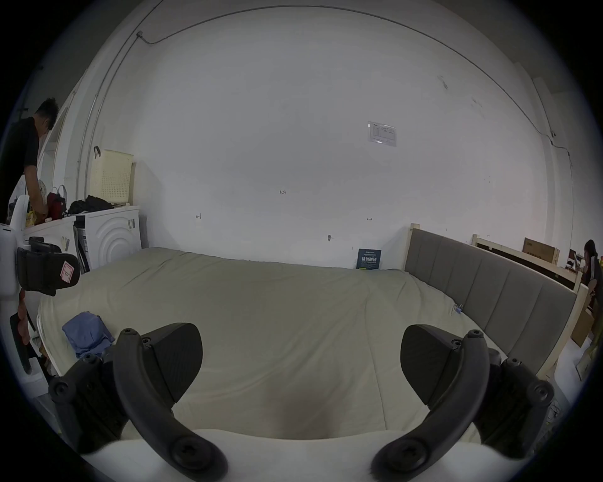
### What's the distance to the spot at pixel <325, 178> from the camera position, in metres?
The camera is 1.138 m from the spot at pixel <325, 178>.

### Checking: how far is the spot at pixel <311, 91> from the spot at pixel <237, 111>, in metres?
~0.564 m

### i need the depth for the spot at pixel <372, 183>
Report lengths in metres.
Roughly 1.134 m from the viewpoint.

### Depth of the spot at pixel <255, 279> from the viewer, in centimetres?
It's roughly 86.5 cm from the lens.

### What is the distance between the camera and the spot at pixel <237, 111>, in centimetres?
104.4 cm or so.

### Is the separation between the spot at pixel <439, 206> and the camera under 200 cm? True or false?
True

